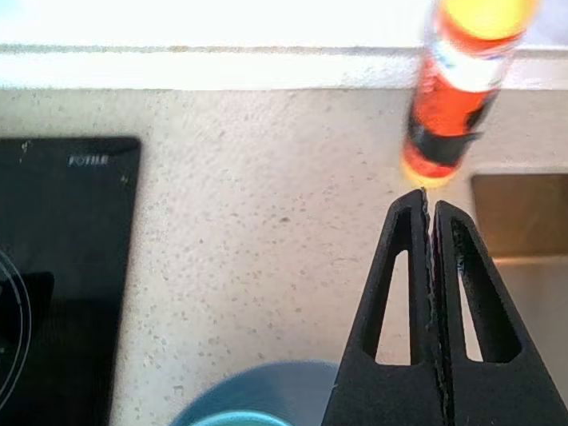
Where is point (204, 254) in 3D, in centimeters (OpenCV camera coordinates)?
(-6.1, 3.4, 43.6)

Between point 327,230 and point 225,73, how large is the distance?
0.171 m

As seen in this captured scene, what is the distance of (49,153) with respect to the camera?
0.484 meters

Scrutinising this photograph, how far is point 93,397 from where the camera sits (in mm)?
392

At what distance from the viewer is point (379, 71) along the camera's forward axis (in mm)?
479

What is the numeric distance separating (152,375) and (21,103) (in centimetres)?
27.6

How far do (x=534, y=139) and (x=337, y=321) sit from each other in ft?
0.862

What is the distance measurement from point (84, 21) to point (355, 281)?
0.973ft

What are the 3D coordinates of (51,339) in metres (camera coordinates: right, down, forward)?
(-0.169, 0.094, 0.414)

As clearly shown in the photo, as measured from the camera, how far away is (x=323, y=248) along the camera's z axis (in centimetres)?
43.3

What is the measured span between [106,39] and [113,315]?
0.224 metres

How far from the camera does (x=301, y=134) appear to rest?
0.485 meters

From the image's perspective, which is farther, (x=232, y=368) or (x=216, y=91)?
(x=216, y=91)

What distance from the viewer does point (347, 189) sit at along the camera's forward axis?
0.457 m

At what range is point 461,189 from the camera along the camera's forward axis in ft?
1.504

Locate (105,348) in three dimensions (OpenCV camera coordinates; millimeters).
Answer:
(-129, 101, 408)

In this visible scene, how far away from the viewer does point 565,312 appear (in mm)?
593

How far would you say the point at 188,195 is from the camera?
46.2 centimetres

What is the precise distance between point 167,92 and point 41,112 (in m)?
0.108
